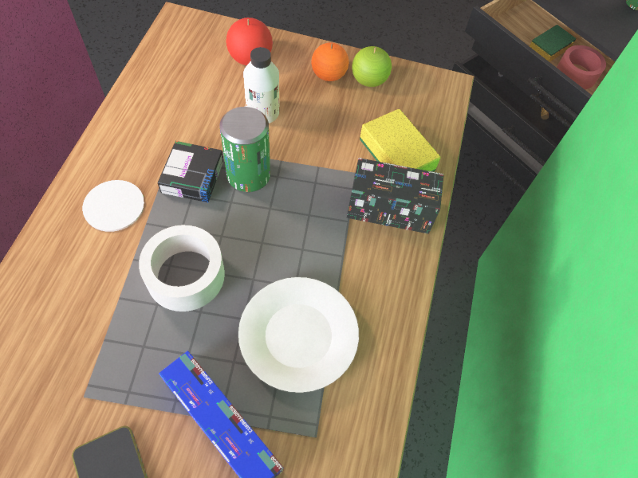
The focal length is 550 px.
How far is the spot at [101, 254] from where the picture was taken? -> 775 mm
What distance is the bottle @ [262, 84] from the camera at? -> 830 mm
In the actual world, the box @ [191, 171] is how far from the can @ [246, 148]? -> 120 mm
The bottle @ [262, 84] from the plate @ [298, 334], distance? -> 377 mm
The spot at [624, 225] is how far from the camera? -> 715 mm
How far is it from the spot at [469, 165] over to the spot at [624, 225]? -> 995 mm
